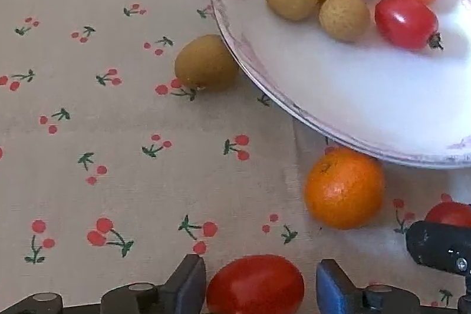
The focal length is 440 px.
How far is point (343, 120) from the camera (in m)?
0.201
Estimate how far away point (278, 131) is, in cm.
20.3
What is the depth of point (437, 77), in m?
0.228
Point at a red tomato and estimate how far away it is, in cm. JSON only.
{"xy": [254, 294], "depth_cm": 13.7}
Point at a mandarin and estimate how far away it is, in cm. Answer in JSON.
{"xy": [342, 192], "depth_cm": 16.8}
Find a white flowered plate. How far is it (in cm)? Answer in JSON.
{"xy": [454, 108], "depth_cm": 22.0}
